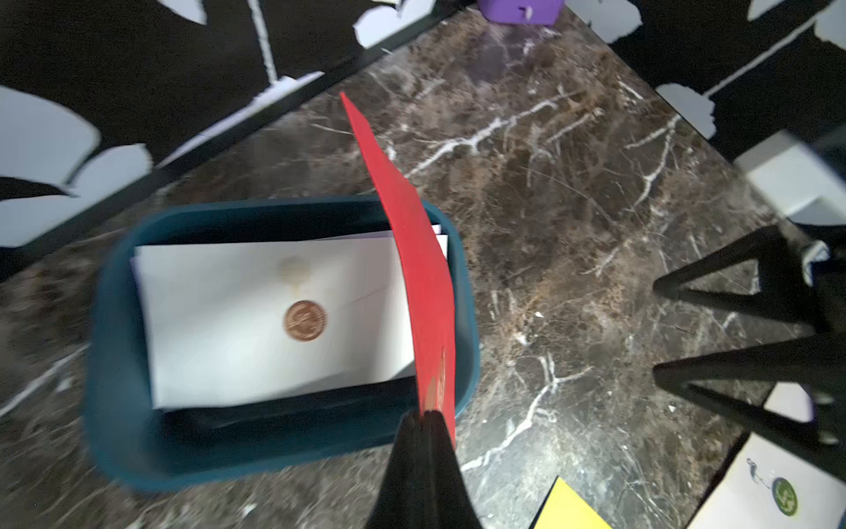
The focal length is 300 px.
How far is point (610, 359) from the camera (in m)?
0.30
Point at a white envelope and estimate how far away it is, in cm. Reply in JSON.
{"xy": [218, 292], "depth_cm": 20.9}
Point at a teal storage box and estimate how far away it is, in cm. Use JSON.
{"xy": [154, 448], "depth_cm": 18.9}
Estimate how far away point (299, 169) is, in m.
0.31
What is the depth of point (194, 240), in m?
0.23
